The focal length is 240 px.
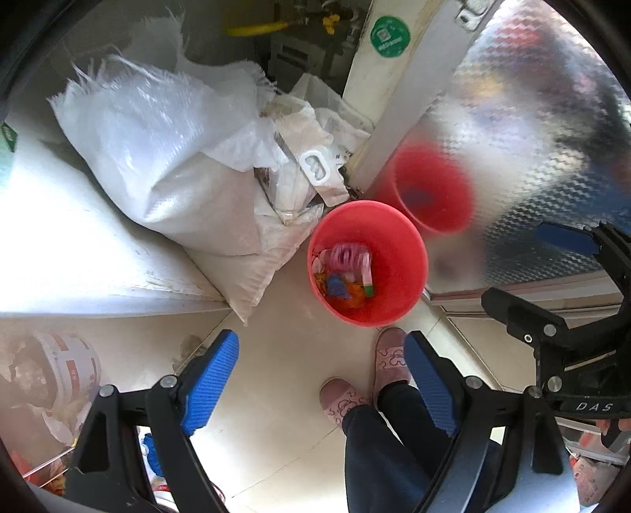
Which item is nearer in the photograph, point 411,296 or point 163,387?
point 163,387

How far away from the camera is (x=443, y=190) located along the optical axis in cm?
30.7

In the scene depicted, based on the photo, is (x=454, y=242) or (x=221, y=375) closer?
(x=221, y=375)

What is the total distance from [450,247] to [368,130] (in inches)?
9.94

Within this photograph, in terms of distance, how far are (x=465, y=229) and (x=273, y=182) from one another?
1.159 feet

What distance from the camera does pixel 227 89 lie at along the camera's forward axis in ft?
0.578

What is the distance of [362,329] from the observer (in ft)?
2.157

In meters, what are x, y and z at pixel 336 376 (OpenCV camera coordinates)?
(0.058, 0.300, 0.633)

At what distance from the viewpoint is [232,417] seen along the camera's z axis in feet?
1.934

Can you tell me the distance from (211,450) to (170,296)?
65.9 centimetres

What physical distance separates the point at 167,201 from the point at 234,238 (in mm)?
195

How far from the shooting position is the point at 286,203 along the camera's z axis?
0.476 m

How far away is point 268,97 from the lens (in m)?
0.210

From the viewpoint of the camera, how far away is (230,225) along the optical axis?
0.349 metres

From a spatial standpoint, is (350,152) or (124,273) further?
(350,152)

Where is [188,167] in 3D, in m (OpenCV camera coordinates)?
(-0.126, -0.101, 0.200)

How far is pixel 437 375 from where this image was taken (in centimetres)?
7.0

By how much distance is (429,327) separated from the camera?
67.6 cm

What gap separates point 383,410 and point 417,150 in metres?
0.600

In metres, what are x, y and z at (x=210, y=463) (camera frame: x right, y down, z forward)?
(-0.353, 0.649, 0.556)

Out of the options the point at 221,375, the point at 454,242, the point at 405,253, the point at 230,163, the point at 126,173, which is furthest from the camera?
the point at 405,253

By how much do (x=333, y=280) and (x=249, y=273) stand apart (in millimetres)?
218

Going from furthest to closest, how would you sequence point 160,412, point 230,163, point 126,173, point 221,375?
point 230,163, point 126,173, point 221,375, point 160,412
